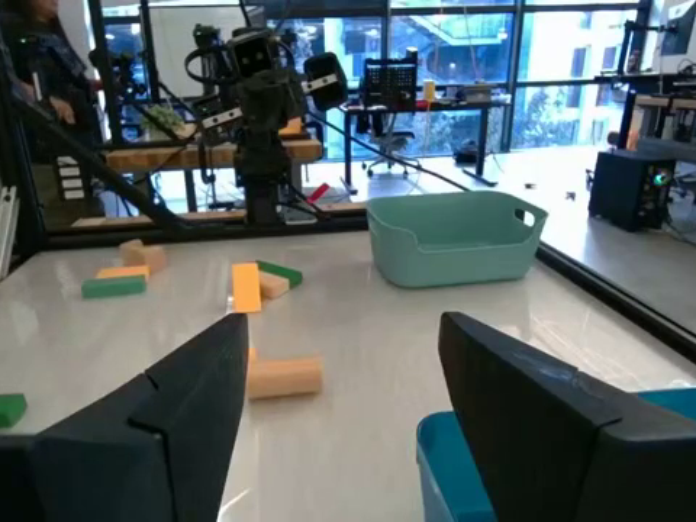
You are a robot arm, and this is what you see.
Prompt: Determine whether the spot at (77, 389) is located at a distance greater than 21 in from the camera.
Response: nope

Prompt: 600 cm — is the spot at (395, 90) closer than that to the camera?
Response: yep

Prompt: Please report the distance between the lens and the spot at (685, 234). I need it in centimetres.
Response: around 318.7 cm

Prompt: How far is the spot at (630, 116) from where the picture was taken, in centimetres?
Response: around 370.3 cm

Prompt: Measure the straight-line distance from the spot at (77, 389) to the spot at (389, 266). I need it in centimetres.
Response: around 34.4 cm

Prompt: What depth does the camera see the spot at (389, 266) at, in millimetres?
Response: around 558 mm

